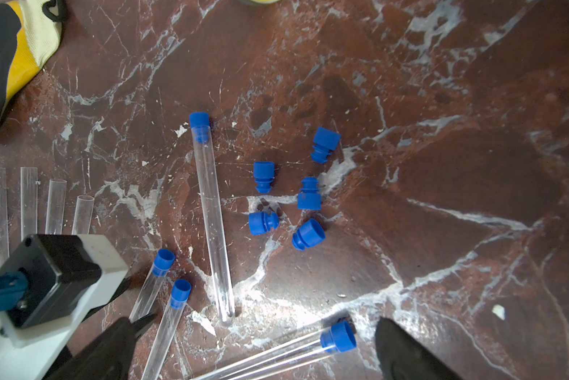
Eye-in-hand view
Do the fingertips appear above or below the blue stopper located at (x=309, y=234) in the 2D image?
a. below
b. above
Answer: a
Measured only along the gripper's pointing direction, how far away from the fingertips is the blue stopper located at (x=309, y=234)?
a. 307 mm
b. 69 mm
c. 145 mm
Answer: b
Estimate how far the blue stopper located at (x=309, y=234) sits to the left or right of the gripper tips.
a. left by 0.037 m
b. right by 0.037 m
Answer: b
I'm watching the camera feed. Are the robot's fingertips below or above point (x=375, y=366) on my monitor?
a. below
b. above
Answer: b
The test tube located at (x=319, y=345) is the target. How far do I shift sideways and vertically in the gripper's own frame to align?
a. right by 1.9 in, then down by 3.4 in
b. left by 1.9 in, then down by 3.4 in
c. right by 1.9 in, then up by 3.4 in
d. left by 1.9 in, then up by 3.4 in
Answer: a
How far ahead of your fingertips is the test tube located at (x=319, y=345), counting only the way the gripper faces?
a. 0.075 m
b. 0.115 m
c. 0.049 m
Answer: c
